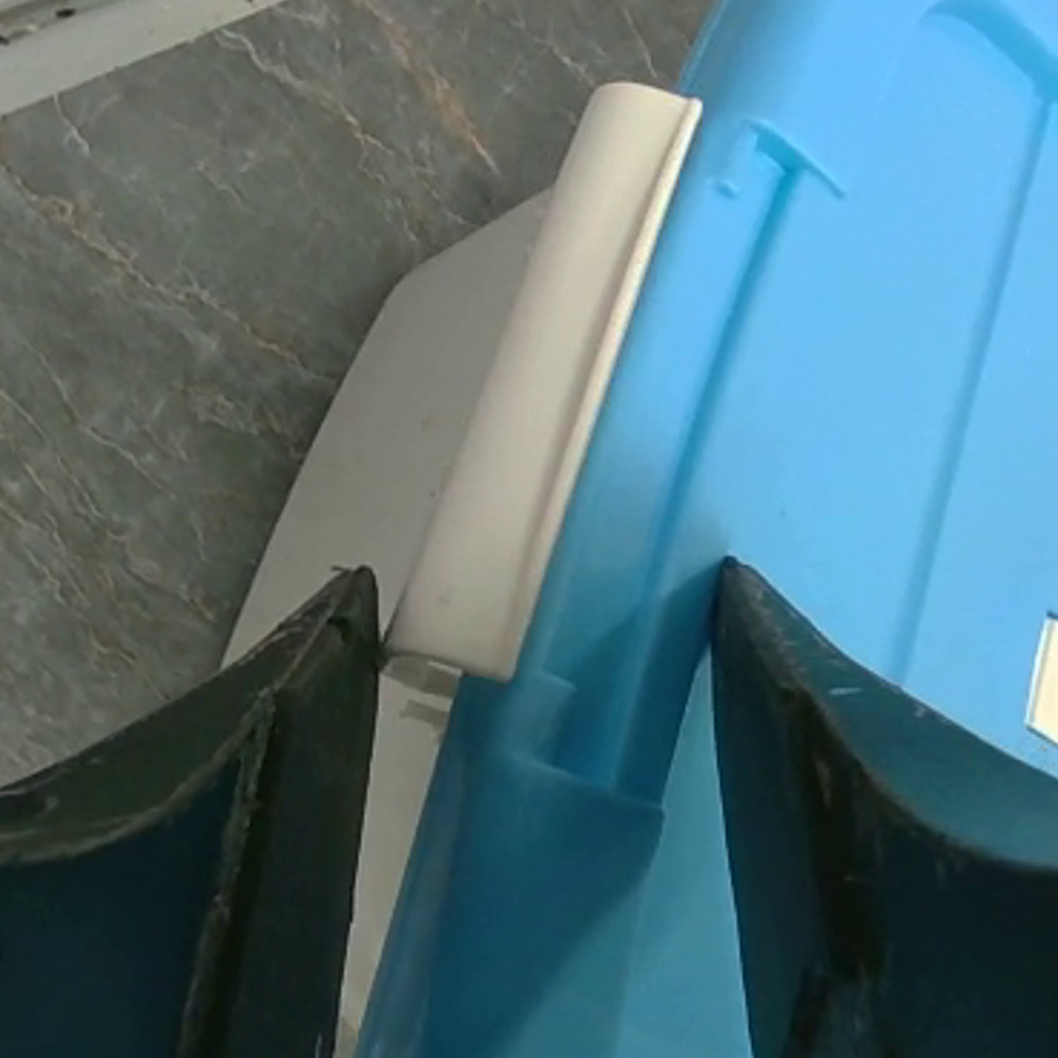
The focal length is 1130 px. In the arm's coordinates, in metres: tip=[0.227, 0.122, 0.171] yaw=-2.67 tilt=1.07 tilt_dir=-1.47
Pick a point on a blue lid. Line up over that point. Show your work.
Blue lid: at (990, 359)
Where the gripper would land: (543, 599)
Error right in the picture ≈ 0.087 m
Error up in the picture ≈ 0.039 m
Picture right, in the arm's axes = (cos(yaw), sin(yaw)) = (cos(-2.67), sin(-2.67)) = (-0.891, -0.454)
Picture up, in the arm's axes = (-sin(yaw), cos(yaw)) = (0.454, -0.891)
Move = error right * picture right + error up * picture up = 0.087 * (-0.891, -0.454) + 0.039 * (0.454, -0.891) = (-0.060, -0.074) m
Target = tip + move = (0.227, 0.122) + (-0.060, -0.074) = (0.167, 0.048) m
Length of the move = sqrt((-0.060)^2 + (-0.074)^2) = 0.095 m
Lined up before moving (within 0.02 m)? 0.095 >= 0.02, so no
